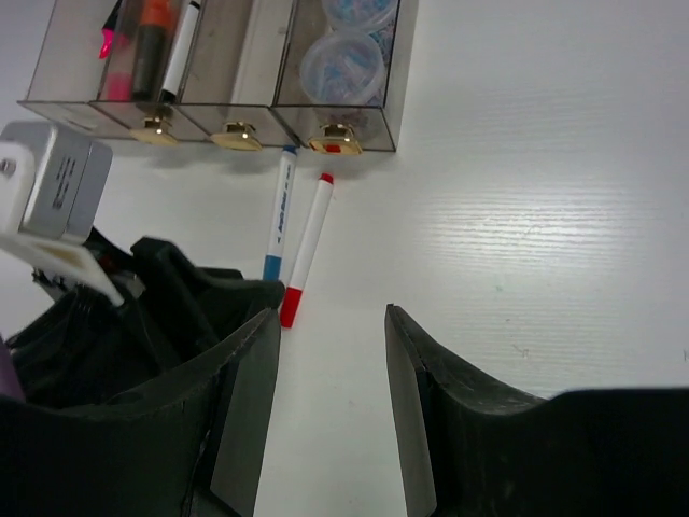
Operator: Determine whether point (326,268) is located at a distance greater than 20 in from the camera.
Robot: No
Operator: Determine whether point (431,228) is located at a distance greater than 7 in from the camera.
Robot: Yes
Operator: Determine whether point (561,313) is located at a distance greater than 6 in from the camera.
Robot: Yes
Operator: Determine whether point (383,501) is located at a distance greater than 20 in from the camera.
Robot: No
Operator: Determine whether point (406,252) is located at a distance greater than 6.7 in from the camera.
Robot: Yes
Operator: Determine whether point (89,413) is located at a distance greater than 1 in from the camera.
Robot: Yes
